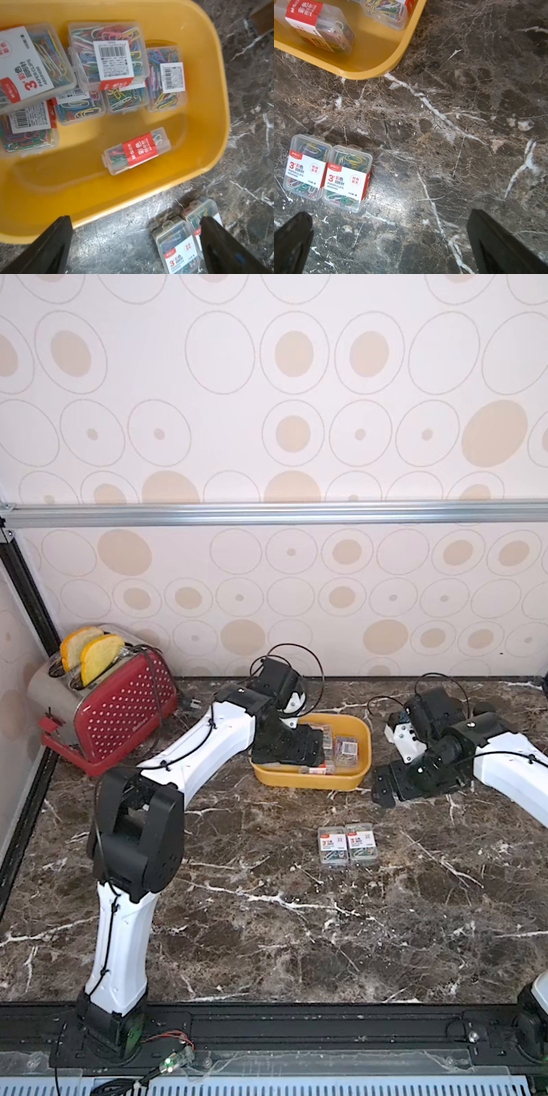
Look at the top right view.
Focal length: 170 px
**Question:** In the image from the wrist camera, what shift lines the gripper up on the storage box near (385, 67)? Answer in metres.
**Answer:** About 0.005 m to the left and 0.066 m up.

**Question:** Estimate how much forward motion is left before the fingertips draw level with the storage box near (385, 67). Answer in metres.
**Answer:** 0.080 m from the fingertips.

